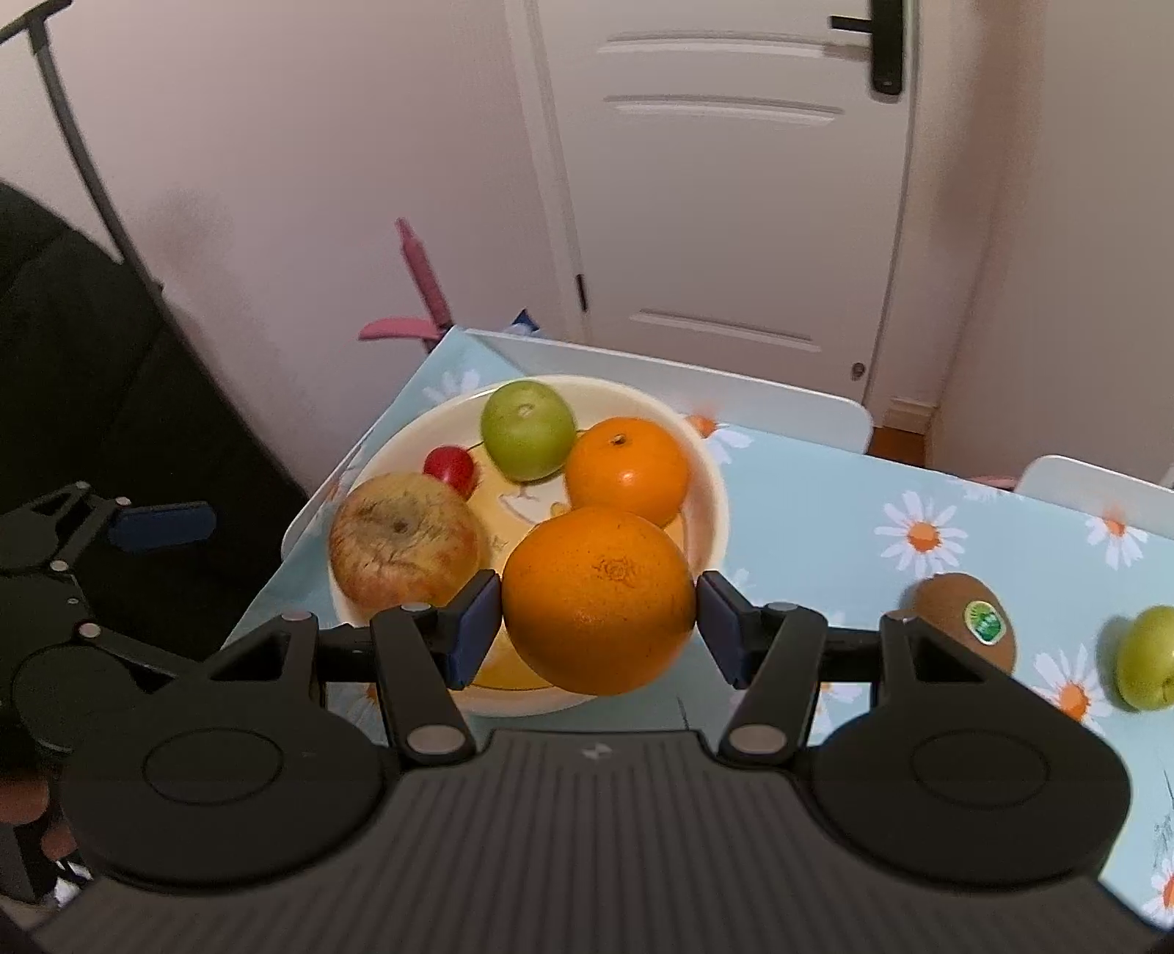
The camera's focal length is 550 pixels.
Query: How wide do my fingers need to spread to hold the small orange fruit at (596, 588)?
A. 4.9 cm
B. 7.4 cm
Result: A.
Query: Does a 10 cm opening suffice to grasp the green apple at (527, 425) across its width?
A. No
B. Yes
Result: B.
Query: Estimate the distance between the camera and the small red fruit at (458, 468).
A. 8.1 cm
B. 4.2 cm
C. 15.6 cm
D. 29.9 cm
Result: D.
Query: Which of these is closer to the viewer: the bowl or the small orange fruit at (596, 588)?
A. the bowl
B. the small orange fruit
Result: B.
